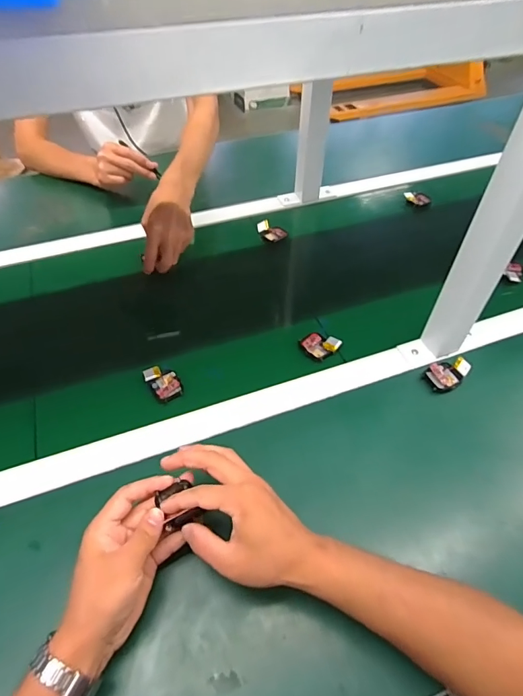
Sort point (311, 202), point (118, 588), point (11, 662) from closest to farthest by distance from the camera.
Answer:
point (118, 588) → point (11, 662) → point (311, 202)

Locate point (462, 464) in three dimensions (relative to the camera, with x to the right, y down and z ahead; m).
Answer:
(0.229, 0.132, 0.486)

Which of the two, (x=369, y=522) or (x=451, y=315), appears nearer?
(x=369, y=522)

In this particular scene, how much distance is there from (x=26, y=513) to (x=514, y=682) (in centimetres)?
45.6

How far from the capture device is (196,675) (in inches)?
14.43

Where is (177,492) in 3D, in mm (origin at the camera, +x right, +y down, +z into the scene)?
(-78, 133, 391)

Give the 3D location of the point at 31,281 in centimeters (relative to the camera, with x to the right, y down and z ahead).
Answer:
(-38.0, -11.1, 68.7)

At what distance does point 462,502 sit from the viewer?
0.463 metres

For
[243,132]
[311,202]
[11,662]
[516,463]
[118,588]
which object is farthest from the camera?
[243,132]

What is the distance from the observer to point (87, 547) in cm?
36.3

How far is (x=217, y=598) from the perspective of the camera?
0.407m

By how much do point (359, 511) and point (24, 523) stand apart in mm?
355

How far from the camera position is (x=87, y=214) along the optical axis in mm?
909

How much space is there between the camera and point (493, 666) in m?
0.325

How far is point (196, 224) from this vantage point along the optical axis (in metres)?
0.827

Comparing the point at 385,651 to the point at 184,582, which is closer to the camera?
the point at 385,651

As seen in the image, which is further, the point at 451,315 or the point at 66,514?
the point at 451,315

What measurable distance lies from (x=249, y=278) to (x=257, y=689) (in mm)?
695

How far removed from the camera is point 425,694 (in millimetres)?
353

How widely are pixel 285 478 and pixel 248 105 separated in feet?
8.521

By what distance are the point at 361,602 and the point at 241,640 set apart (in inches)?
4.75

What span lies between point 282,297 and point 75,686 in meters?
0.819

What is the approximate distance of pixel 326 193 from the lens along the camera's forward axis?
0.849 metres
